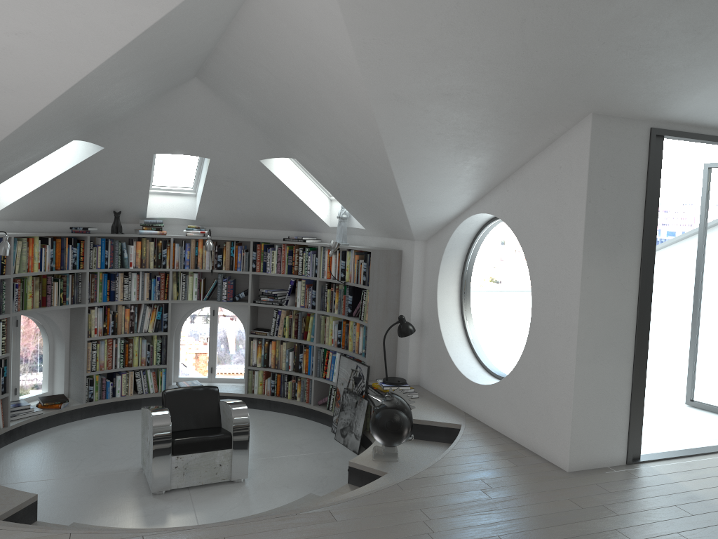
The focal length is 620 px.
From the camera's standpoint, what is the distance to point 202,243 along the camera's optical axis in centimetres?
750

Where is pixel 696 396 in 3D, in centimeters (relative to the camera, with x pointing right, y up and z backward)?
(1289, -557, -2373)

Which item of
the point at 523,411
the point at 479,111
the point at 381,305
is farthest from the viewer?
the point at 381,305

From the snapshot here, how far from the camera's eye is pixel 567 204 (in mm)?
4355

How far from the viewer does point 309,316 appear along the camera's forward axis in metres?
7.28

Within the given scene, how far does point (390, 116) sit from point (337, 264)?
3215 mm

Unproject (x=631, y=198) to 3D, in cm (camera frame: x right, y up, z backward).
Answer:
(190, 36, -433)

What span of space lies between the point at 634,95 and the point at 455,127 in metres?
1.15

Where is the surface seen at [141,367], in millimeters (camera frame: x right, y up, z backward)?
(-2547, -1362, -7271)

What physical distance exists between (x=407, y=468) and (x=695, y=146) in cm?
1692

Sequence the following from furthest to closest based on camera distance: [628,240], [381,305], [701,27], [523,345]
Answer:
[523,345], [381,305], [628,240], [701,27]

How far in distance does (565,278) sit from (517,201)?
32.5 inches

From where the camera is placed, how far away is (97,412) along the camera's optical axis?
275 inches

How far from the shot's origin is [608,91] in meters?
3.92

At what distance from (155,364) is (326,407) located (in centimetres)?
211

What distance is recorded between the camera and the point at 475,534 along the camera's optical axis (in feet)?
11.0

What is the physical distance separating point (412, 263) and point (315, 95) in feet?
8.29

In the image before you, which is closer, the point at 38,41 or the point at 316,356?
the point at 38,41

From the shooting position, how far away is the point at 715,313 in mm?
24222

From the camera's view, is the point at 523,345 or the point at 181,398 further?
the point at 523,345

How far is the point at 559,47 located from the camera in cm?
343

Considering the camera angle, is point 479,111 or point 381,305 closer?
point 479,111

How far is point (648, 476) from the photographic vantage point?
14.0 ft
